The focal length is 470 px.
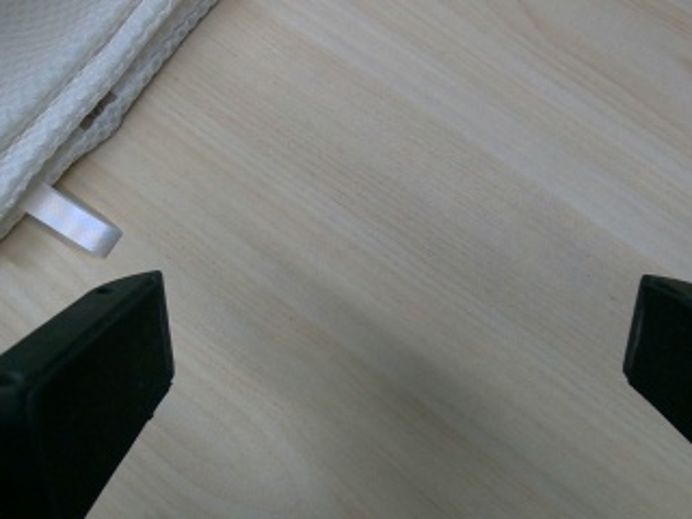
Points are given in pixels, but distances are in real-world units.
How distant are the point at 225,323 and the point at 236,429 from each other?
33 millimetres

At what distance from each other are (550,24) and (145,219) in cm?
15.8

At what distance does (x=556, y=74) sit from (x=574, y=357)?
9.7cm

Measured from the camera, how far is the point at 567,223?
0.499 feet

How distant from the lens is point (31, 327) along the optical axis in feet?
0.513

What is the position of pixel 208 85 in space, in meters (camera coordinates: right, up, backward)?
(-0.049, 0.062, -0.168)

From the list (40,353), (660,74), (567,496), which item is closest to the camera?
(40,353)

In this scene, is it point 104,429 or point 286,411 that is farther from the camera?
point 286,411

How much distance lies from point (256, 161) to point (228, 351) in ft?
0.212

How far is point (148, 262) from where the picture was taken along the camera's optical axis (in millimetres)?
158

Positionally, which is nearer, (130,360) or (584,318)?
(130,360)

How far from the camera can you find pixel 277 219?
0.519 ft

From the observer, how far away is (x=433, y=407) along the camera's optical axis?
0.473ft

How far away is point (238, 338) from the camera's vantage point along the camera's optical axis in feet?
0.498

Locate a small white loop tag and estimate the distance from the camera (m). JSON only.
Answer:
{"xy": [72, 221], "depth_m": 0.159}

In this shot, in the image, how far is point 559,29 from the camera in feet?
0.541

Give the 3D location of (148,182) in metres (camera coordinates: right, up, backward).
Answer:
(-0.068, 0.026, -0.163)

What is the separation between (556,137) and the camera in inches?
6.21
